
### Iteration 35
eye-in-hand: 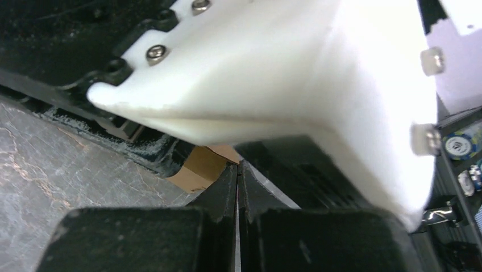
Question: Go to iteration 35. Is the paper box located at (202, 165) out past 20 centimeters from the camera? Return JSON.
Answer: {"result": false}

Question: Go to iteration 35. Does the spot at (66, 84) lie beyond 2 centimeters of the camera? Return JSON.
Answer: {"result": true}


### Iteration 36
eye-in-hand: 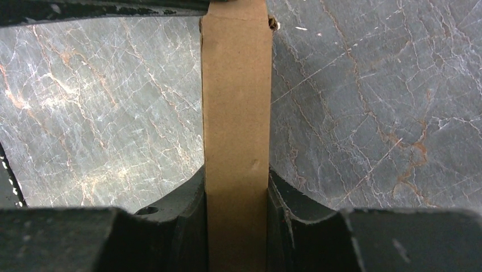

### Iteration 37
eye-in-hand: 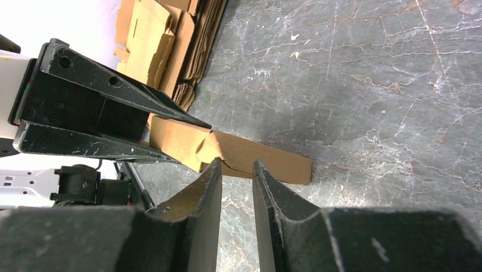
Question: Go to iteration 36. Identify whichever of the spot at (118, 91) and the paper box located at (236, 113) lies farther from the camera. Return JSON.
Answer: {"result": "spot at (118, 91)"}


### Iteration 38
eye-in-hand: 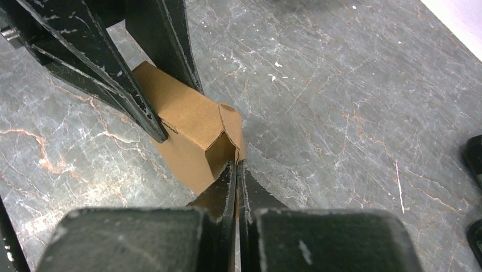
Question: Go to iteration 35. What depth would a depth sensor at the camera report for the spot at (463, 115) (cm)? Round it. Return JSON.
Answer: {"result_cm": 37}

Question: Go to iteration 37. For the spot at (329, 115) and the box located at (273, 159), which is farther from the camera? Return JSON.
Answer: {"result": "spot at (329, 115)"}

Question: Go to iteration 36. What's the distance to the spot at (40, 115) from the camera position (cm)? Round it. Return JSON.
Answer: {"result_cm": 25}

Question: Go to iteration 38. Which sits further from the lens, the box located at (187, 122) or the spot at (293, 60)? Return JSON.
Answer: {"result": "spot at (293, 60)"}

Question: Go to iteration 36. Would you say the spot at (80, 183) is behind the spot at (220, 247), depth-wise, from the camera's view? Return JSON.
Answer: {"result": true}

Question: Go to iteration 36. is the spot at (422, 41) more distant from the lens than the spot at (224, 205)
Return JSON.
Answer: {"result": true}

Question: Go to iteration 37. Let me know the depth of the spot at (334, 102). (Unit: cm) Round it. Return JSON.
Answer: {"result_cm": 24}

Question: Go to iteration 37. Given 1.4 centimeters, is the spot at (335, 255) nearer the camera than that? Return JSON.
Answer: {"result": false}

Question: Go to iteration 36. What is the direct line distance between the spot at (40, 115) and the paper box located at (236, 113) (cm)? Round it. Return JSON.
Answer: {"result_cm": 27}

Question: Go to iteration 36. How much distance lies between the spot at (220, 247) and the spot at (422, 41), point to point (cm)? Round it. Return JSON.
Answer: {"result_cm": 17}

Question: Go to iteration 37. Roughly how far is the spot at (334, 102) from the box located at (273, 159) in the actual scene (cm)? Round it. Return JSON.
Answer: {"result_cm": 9}

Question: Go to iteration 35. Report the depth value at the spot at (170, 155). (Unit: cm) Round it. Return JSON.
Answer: {"result_cm": 7}

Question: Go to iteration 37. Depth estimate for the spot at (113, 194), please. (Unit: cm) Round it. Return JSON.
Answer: {"result_cm": 51}

